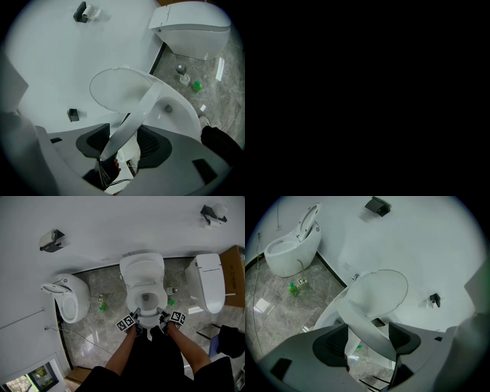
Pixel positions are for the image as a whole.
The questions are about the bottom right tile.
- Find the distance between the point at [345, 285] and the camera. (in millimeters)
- Looks like 880 mm.
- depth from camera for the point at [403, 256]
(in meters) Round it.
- Looks like 0.42 m.
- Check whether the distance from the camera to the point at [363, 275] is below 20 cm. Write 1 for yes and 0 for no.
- 0
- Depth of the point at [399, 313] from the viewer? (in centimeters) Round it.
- Roughly 84 cm.
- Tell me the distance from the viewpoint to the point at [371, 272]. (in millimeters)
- I'd say 318 mm.
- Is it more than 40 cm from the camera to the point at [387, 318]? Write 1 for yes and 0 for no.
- 1
